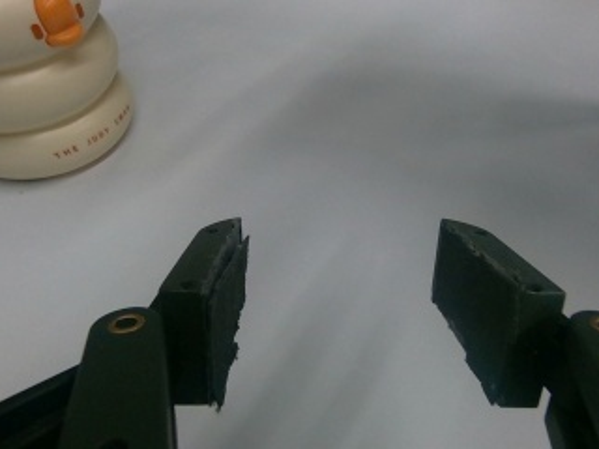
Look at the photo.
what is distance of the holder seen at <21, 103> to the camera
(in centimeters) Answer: I'd estimate 18.8 cm.
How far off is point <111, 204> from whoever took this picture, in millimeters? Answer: Maybe 224 mm.
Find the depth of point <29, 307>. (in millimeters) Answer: I'd say 186 mm.
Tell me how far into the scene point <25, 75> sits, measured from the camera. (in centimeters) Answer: 18.3 cm.
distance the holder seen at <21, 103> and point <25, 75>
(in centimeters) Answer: It's about 1.3 cm.
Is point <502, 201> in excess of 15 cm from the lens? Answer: yes
